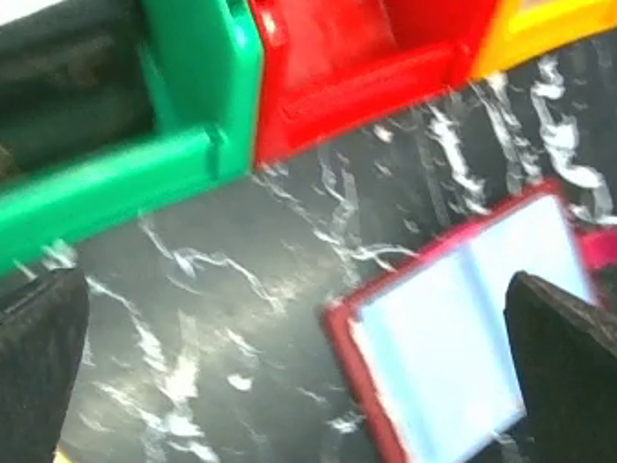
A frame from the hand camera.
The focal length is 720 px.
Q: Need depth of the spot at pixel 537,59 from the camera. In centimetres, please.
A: ~40.1 centimetres
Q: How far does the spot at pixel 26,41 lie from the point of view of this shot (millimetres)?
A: ~257 millimetres
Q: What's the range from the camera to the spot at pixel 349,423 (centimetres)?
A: ~34.2 centimetres
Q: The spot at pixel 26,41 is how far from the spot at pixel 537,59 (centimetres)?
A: ~27.4 centimetres
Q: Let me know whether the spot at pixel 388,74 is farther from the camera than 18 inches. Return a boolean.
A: False
